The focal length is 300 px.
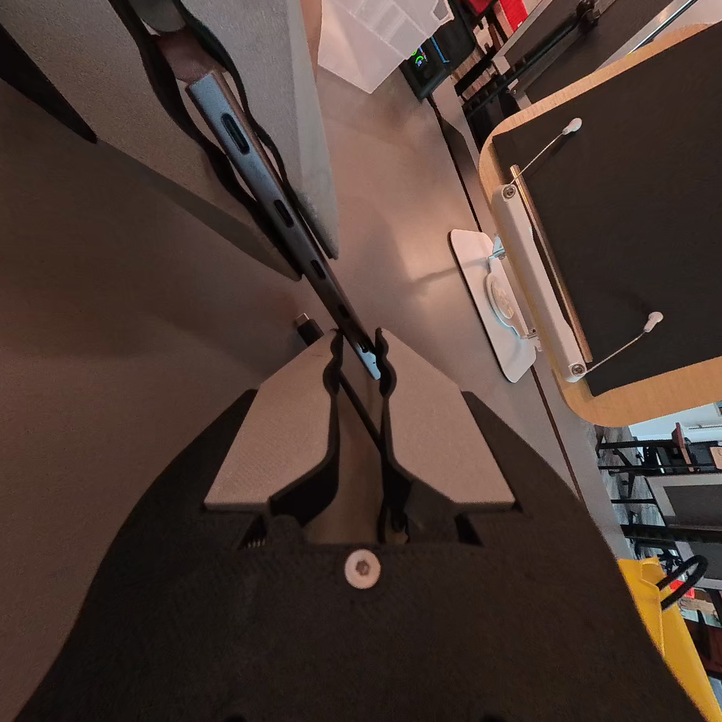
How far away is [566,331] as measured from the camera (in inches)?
11.78

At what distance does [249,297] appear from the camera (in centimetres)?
17.9

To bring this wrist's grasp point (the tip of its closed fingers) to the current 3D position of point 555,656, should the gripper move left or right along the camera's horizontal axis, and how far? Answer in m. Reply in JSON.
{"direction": "right", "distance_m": 0.027}

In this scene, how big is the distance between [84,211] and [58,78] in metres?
0.077

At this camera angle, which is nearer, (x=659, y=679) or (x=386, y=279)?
(x=659, y=679)

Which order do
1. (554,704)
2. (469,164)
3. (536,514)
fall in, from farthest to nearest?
(469,164) → (536,514) → (554,704)

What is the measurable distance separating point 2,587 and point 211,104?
153 millimetres

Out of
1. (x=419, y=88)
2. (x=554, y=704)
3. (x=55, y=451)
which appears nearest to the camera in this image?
(x=554, y=704)

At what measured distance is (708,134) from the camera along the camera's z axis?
0.281m

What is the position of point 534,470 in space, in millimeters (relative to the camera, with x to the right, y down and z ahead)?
(41, 26, 71)

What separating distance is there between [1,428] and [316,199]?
12.9 cm

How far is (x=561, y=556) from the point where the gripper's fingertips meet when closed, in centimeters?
11.6

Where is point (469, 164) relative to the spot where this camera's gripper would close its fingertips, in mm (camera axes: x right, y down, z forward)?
(202, -352, 411)

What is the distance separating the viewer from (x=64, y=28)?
71 millimetres

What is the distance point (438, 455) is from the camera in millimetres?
74

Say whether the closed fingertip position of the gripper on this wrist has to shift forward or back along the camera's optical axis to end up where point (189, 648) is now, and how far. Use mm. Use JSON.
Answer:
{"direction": "back", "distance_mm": 111}

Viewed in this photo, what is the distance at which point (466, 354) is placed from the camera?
34.9cm

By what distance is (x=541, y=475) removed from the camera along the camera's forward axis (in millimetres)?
70

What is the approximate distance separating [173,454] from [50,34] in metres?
0.133

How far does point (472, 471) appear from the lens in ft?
0.231

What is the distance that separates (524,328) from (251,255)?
483 millimetres

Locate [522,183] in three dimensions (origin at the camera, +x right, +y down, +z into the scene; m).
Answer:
(0.165, -0.182, 0.310)

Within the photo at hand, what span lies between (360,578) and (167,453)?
115mm

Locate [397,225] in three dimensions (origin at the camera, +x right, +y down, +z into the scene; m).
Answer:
(0.039, -0.144, 0.322)

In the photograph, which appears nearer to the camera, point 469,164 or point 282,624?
point 282,624

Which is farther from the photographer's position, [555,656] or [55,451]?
[55,451]

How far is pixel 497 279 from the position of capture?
0.465m
